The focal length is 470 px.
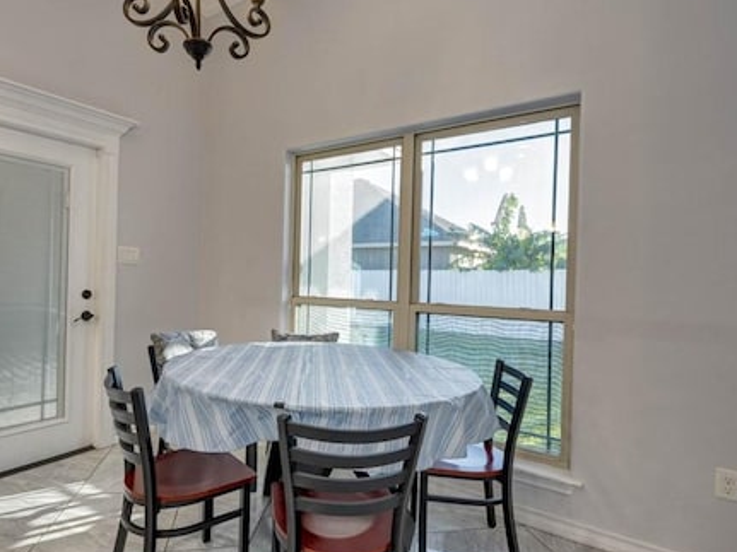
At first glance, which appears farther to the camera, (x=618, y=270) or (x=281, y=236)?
(x=281, y=236)

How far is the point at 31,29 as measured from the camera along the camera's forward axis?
8.22ft

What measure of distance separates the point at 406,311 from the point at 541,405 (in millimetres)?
857

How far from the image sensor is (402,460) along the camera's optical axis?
1.27 metres

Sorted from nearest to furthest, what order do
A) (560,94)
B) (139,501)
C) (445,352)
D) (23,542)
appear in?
(139,501)
(23,542)
(560,94)
(445,352)

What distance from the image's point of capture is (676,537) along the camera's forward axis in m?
2.08

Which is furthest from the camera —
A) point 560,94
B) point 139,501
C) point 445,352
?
point 445,352

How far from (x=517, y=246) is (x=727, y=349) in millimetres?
929

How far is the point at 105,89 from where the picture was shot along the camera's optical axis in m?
2.89

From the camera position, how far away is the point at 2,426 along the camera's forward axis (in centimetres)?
246

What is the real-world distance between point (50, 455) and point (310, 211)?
2.27m

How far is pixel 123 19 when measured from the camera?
2.99m

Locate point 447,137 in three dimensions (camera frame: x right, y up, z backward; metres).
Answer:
(0.42, 0.77, -2.73)

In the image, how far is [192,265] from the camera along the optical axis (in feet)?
11.6

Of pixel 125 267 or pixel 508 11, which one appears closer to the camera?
pixel 508 11

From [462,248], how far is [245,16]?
2.30 meters

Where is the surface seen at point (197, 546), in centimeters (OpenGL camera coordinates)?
(-74, -116, -194)

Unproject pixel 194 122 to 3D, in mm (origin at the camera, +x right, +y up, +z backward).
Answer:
(-1349, 1177, -3511)

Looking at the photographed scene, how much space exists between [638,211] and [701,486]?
114cm

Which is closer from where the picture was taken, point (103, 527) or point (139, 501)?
point (139, 501)

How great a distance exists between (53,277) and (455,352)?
8.01 ft

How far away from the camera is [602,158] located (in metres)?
2.26

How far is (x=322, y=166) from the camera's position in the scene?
323 cm
